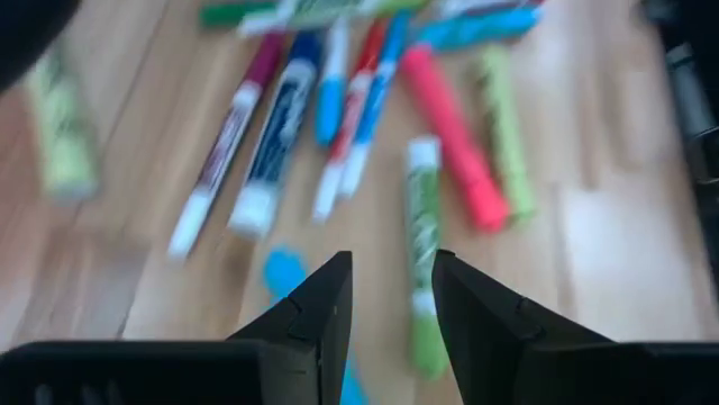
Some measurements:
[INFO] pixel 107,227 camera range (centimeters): 15.6
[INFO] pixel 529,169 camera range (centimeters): 24.2
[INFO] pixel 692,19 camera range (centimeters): 33.3
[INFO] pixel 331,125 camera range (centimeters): 19.1
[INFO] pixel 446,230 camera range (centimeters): 20.7
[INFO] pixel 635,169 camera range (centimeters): 27.6
